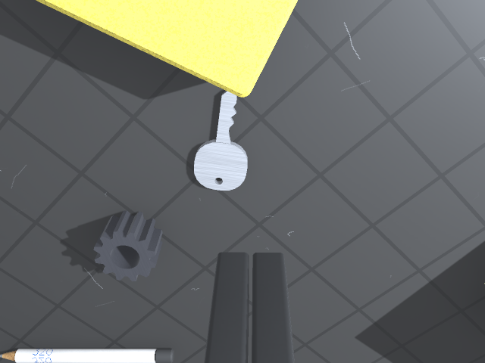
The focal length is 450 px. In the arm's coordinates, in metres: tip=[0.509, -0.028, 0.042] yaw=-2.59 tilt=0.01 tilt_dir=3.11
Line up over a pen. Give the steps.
Pen: pixel (91, 355)
Spot straight below the gripper: (251, 130)
Gap right in the image ≈ -0.100 m
Gap up in the image ≈ -0.150 m
Image right, in the arm's axes = (cos(yaw), sin(yaw)) = (cos(-2.59), sin(-2.59)) = (-0.852, -0.524)
Image up, in the arm's axes = (-sin(yaw), cos(yaw)) = (0.524, -0.852)
Move = gap right × image right + gap up × image up = -0.100 × (-0.852, -0.524) + (-0.150) × (0.524, -0.852) = (0.007, 0.180) m
Goal = tip + move = (0.509, -0.028) + (0.007, 0.180) = (0.516, 0.152) m
Length of the move = √(0.007² + 0.180²) = 0.180 m
Lined up to begin with (within 0.02 m)? 0.180 ≥ 0.02, so no
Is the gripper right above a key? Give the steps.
Key: pixel (222, 153)
Spot straight below the gripper: (251, 130)
Gap right in the image ≈ -0.015 m
Gap up in the image ≈ -0.011 m
Image right, in the arm's axes = (cos(yaw), sin(yaw)) = (cos(-2.59), sin(-2.59)) = (-0.852, -0.524)
Image up, in the arm's axes = (-sin(yaw), cos(yaw)) = (0.524, -0.852)
Move = gap right × image right + gap up × image up = -0.015 × (-0.852, -0.524) + (-0.011) × (0.524, -0.852) = (0.007, 0.017) m
Goal = tip + move = (0.509, -0.028) + (0.007, 0.017) = (0.516, -0.011) m
Length of the move = √(0.007² + 0.017²) = 0.018 m
Lined up (within 0.02 m)? 0.018 < 0.02, so yes
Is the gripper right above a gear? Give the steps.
Gear: pixel (132, 237)
Spot straight below the gripper: (251, 130)
Gap right in the image ≈ -0.059 m
Gap up in the image ≈ -0.050 m
Image right, in the arm's axes = (cos(yaw), sin(yaw)) = (cos(-2.59), sin(-2.59)) = (-0.852, -0.524)
Image up, in the arm's axes = (-sin(yaw), cos(yaw)) = (0.524, -0.852)
Move = gap right × image right + gap up × image up = -0.059 × (-0.852, -0.524) + (-0.050) × (0.524, -0.852) = (0.024, 0.074) m
Goal = tip + move = (0.509, -0.028) + (0.024, 0.074) = (0.533, 0.046) m
Length of the move = √(0.024² + 0.074²) = 0.078 m
Lined up (within 0.02 m)? 0.078 ≥ 0.02, so no
